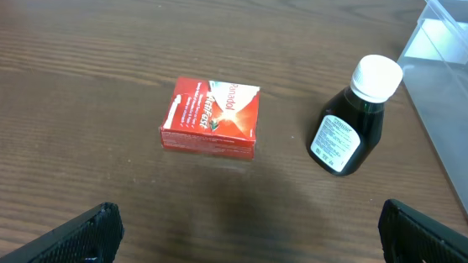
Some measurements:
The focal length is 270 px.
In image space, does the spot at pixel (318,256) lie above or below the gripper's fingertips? below
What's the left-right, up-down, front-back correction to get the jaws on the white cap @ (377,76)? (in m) 0.090 right, then 0.017 up, then 0.106 forward
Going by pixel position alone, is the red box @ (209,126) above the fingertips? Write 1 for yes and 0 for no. 1
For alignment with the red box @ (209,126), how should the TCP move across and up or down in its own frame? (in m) 0.030 left, then 0.040 down
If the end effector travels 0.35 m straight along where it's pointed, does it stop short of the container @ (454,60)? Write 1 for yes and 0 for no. 0
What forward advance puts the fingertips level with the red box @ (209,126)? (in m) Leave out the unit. 0.144
